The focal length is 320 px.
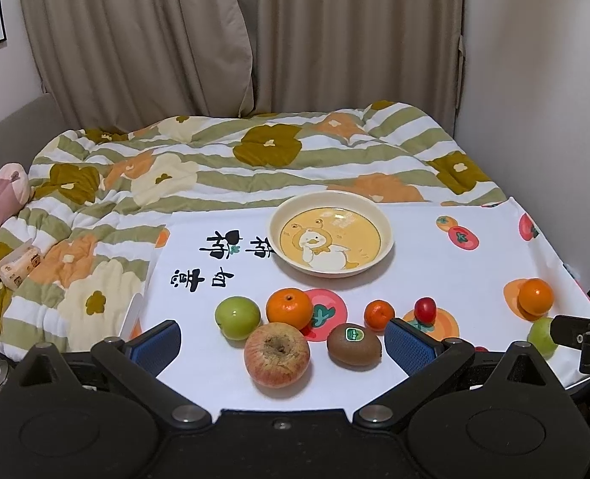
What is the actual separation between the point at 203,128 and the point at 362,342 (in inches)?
47.81

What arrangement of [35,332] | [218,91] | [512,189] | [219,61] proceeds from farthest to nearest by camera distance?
[218,91] > [219,61] > [512,189] > [35,332]

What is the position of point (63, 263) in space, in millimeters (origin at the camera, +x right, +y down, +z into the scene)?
(-675, 66, 749)

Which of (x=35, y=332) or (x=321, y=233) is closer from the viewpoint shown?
(x=321, y=233)

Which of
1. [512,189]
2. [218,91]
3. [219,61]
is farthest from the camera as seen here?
[218,91]

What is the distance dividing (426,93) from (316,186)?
38.41 inches

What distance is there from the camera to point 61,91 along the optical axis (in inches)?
48.16

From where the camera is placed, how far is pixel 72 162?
1.073 metres

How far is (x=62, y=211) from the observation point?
87.4 centimetres

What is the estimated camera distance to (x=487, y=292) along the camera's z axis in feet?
1.377

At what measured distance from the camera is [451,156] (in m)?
1.044

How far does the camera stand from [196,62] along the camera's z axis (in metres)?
1.205

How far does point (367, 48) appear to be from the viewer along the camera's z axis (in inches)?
49.88

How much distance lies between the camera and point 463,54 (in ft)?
3.844

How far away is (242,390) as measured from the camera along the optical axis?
0.332 m

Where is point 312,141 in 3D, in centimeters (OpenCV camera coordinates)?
(6.1, -34.1, 107.0)

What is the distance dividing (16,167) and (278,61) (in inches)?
46.81

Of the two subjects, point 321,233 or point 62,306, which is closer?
point 321,233

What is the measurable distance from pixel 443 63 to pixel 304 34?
0.686m

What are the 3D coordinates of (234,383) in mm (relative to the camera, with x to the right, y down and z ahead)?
(-70, 168, 339)

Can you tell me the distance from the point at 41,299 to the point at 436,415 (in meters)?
0.931

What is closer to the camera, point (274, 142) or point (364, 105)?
point (274, 142)

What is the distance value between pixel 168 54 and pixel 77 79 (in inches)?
21.15
